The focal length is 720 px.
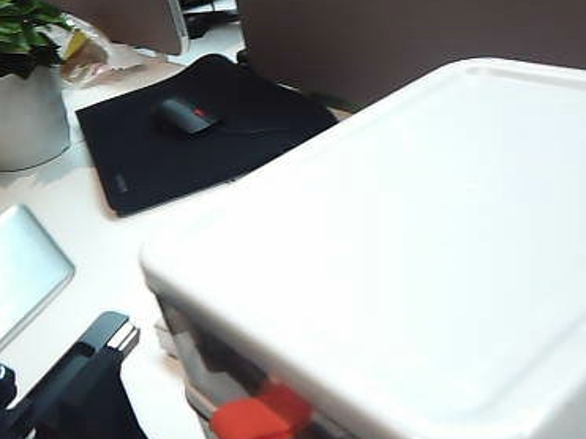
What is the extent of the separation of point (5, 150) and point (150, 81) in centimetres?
31.1

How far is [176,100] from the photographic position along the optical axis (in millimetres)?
925

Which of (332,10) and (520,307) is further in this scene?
(332,10)

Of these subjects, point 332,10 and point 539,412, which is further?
point 332,10

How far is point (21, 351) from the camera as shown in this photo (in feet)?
1.967

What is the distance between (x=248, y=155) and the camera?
81.2 centimetres

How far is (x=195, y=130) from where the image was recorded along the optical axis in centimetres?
86.9

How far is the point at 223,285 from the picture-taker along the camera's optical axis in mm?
191

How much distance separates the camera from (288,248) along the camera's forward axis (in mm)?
200

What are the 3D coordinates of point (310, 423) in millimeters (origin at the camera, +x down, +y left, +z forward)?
(49, -4, 174)

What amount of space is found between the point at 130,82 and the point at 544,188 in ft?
3.481

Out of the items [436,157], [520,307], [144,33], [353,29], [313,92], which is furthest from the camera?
[144,33]

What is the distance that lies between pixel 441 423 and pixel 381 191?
3.66 inches

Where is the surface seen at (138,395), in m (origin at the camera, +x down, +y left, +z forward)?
(0.131, 0.115, 0.526)

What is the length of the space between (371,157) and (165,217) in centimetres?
54.8

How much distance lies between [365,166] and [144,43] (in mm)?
1135

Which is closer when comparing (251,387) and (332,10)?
(251,387)

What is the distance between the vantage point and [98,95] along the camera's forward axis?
3.807ft

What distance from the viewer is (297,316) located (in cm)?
17.4

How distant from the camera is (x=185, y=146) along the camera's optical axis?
86.5 centimetres

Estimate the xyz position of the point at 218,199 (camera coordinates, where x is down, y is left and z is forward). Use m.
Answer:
(-0.006, 0.024, 0.231)

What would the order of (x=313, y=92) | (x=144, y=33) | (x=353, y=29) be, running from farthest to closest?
(x=144, y=33)
(x=313, y=92)
(x=353, y=29)

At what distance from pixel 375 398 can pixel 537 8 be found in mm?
553
